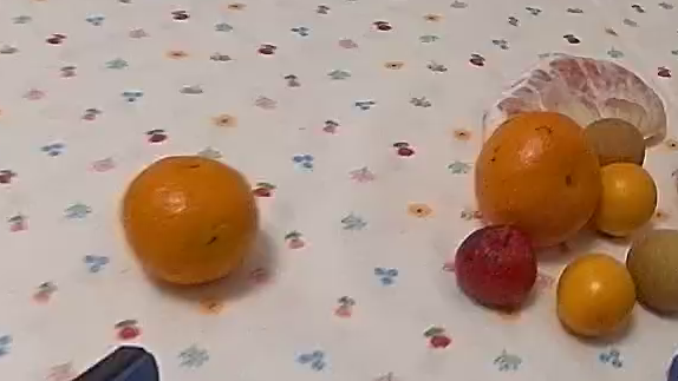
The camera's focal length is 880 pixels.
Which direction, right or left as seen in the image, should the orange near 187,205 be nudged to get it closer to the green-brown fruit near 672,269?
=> Right.
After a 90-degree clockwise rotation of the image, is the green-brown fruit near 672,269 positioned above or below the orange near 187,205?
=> Below.
